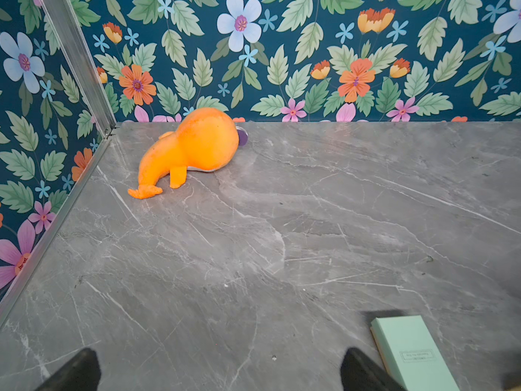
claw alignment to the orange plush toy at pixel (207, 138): left 2.9 cm, up 0.6 cm
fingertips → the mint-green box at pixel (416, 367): 27.0 cm
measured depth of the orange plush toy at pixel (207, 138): 43.6 cm
